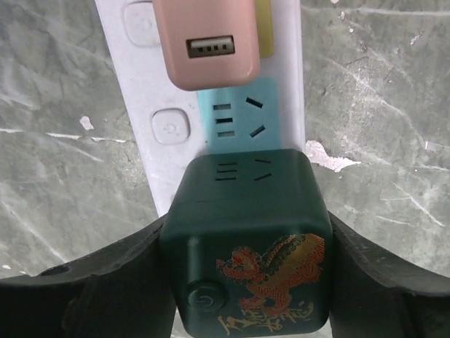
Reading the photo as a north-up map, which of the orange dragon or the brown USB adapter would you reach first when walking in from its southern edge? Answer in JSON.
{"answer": "the orange dragon"}
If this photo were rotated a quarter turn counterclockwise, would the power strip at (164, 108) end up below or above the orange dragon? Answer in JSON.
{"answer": "below"}
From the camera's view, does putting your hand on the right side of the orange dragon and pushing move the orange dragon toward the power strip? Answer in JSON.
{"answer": "yes"}
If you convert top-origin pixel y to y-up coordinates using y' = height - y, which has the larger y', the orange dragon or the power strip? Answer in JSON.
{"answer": "the power strip"}
